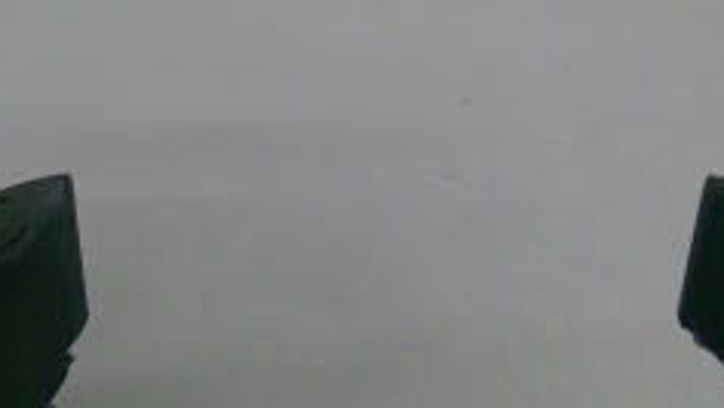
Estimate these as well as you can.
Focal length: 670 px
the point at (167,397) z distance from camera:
13 centimeters
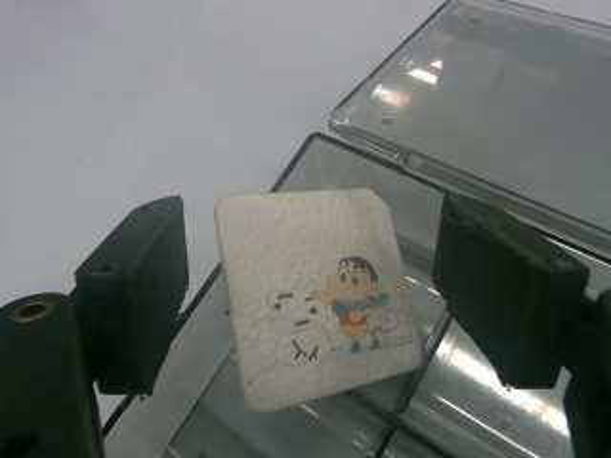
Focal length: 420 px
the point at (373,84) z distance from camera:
19 centimeters
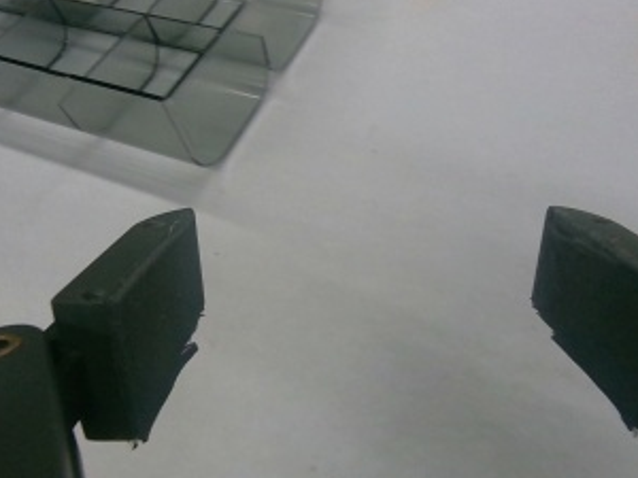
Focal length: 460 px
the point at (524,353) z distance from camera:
14 centimeters
